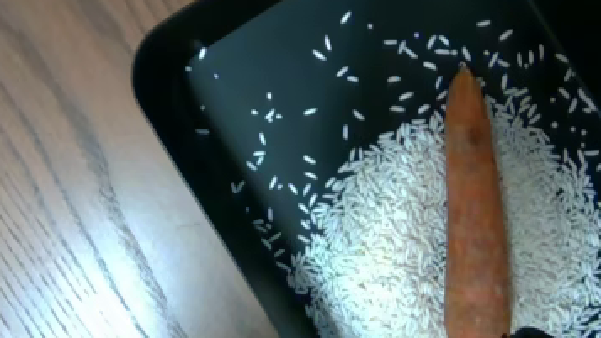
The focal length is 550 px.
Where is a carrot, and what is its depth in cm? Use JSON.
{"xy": [475, 227], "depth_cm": 23.5}
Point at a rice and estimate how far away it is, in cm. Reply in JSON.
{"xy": [386, 283], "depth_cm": 25.8}
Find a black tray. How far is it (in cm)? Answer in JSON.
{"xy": [199, 116], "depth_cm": 26.5}
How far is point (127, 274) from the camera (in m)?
0.275
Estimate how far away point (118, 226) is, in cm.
27.4
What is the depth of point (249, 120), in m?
0.263
